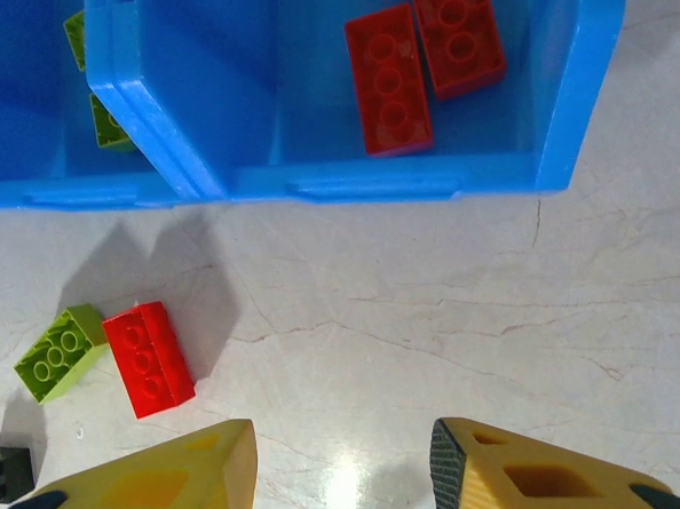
1. Counting the translucent red lego located at x=381, y=38 and the lime-green lego located at x=69, y=349, how many lie further right in the image than the lime-green lego located at x=69, y=349: none or one?
Options: one | none
one
2. Suppose the image is a map with north at the bottom. Is the lime-green lego located at x=69, y=349 north of the translucent red lego located at x=381, y=38?
Options: yes | no
yes
3. To push the lime-green lego located at x=69, y=349 off the nearer of the photo's left and right edges, which side of it do I poke, right or left?
Options: right | left
right
4. Sweeping a ruler's edge top-to-bottom across the picture, which object does it meet first, the lime-green lego located at x=69, y=349 or the translucent red lego located at x=381, y=38?
Options: the lime-green lego | the translucent red lego
the translucent red lego
